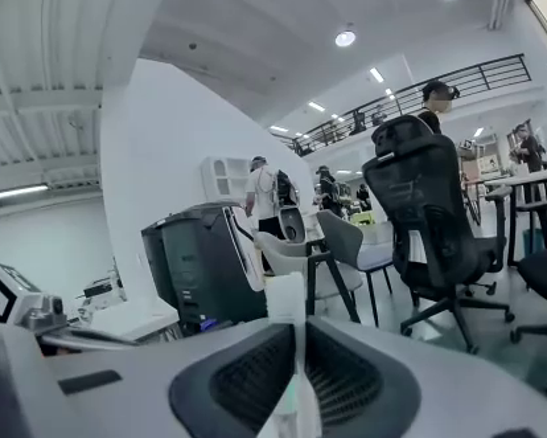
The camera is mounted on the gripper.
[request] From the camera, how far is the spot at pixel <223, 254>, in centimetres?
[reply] That's 147.9 cm.
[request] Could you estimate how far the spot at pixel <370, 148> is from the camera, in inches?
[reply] Around 194.4 in.
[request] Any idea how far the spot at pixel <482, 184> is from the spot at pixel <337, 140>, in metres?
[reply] Somewhere around 4.095 m.
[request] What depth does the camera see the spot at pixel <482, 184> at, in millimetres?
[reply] Its depth is about 2403 mm.
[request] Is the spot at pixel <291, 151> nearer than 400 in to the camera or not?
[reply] yes
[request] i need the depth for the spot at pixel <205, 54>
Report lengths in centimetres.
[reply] Estimated at 450.2 cm.
